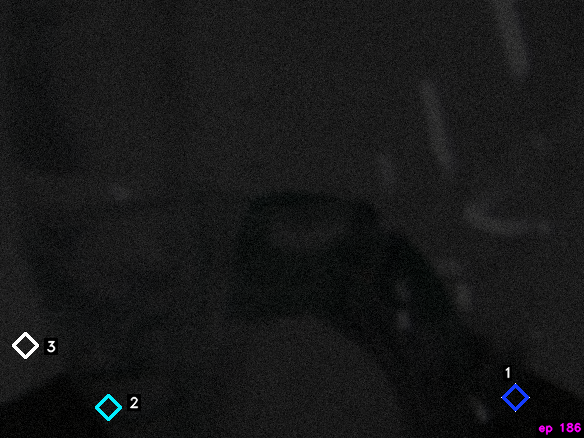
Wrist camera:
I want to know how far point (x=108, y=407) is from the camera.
7.1 cm
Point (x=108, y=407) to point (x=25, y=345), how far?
33.7 cm
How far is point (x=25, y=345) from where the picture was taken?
34.7 cm
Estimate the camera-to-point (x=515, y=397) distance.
6.9 cm
